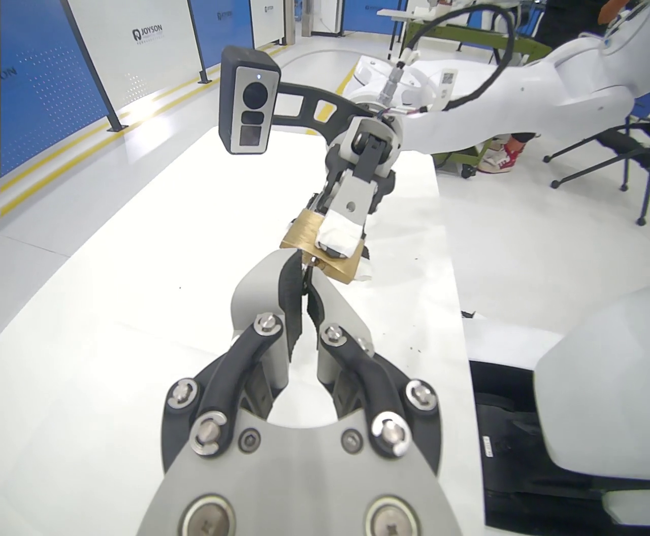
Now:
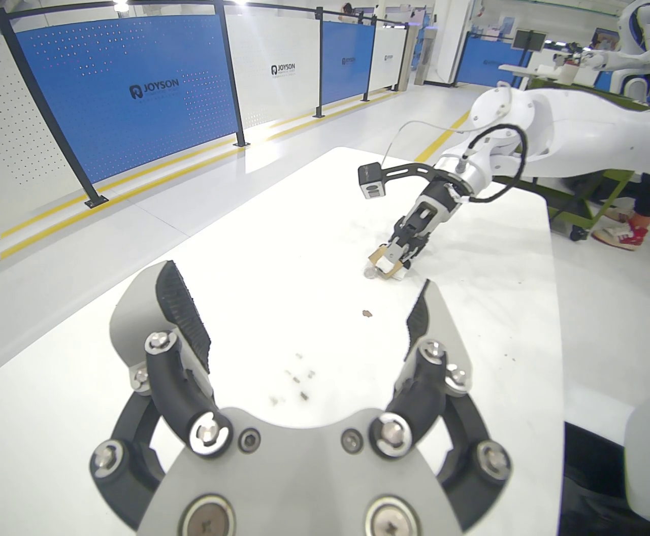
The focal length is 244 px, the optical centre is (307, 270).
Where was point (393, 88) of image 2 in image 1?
[281, 42]
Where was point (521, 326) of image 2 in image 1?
[423, 308]
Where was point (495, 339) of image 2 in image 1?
[401, 332]
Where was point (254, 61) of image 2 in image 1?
[110, 27]
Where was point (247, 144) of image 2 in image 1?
[124, 127]
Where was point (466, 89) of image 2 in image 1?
[354, 38]
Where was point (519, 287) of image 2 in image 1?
[417, 263]
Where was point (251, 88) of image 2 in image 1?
[112, 60]
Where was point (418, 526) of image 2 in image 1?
on the gripper
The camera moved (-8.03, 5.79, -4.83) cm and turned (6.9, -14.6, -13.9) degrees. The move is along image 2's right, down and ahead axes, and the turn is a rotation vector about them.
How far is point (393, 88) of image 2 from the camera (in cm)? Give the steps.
Match in image 1: (281, 42)
Lens distortion: too large to triangulate
Depth by eye: about 444.2 cm
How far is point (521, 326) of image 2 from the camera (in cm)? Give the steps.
Match in image 1: (423, 308)
Lens distortion: too large to triangulate
Depth by eye: about 31.9 cm
